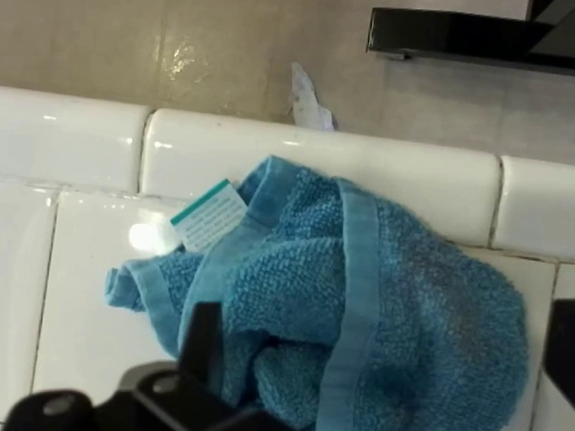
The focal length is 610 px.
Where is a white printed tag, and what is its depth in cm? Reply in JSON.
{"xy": [214, 213], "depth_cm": 26.0}
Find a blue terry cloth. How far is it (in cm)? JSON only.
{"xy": [375, 345], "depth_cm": 22.1}
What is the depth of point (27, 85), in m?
1.27
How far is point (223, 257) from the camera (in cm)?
22.6
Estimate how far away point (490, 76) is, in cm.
115.9
